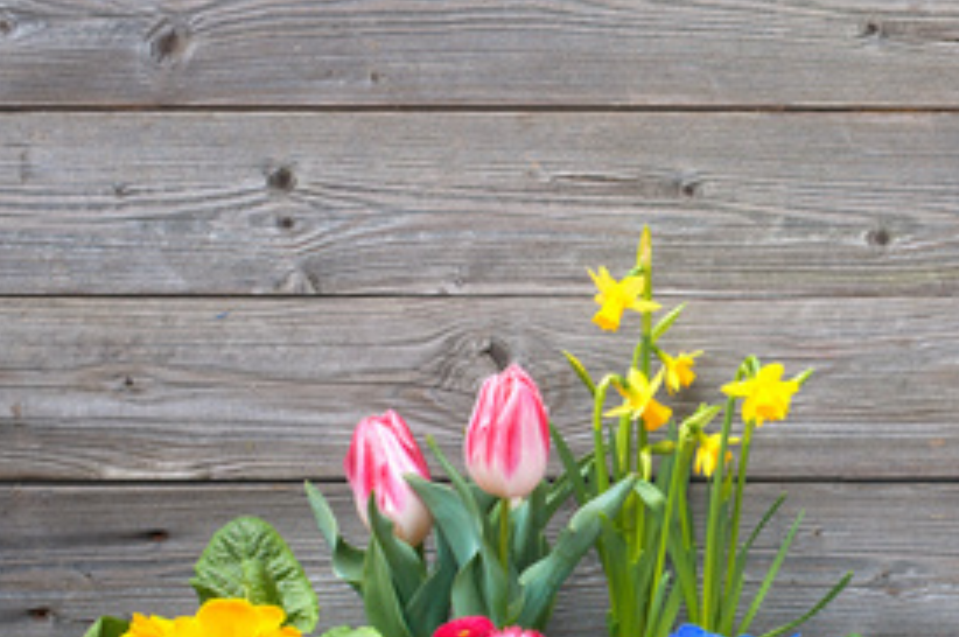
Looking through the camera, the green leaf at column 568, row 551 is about 4.0 feet away.
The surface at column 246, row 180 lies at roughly 4.4 feet from the camera.
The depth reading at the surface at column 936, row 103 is 4.5 feet.
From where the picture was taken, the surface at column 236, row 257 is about 4.4 feet away.
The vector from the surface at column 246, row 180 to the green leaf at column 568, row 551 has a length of 1.2 feet.
